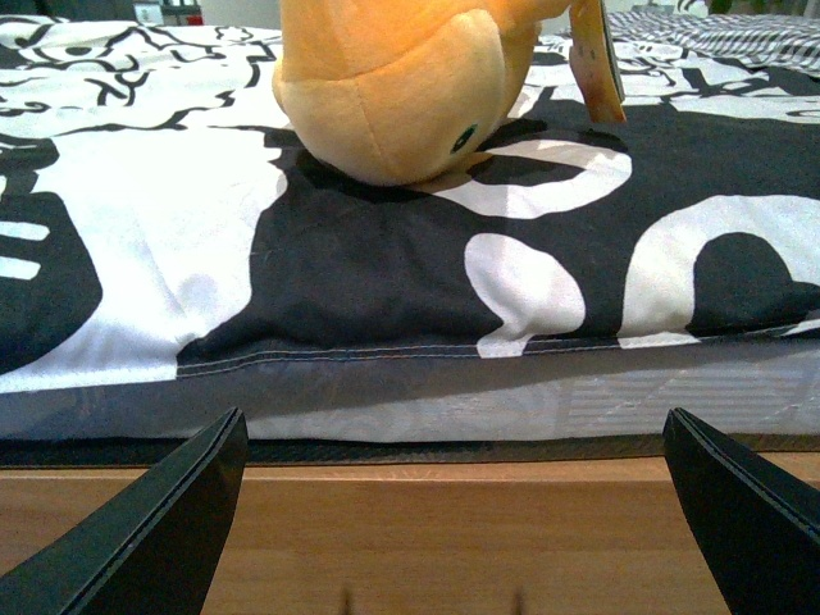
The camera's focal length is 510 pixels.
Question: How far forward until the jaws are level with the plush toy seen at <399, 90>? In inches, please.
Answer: 4.9 inches

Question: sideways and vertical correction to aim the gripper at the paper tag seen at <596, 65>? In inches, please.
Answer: right: 3.8 inches and up: 1.9 inches

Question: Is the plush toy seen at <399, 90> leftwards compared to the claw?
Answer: yes

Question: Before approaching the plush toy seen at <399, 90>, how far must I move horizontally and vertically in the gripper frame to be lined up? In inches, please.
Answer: left: 0.5 inches and up: 1.9 inches

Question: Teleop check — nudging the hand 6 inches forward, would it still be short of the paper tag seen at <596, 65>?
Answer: yes

